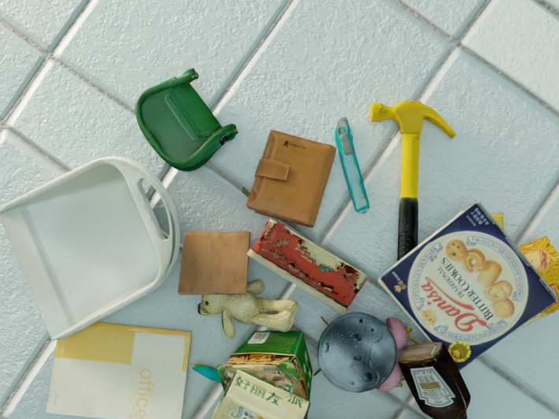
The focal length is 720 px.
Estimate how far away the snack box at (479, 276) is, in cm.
103.9
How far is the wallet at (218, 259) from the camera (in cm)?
107.4
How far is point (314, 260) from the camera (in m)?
1.026
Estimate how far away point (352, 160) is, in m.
1.098
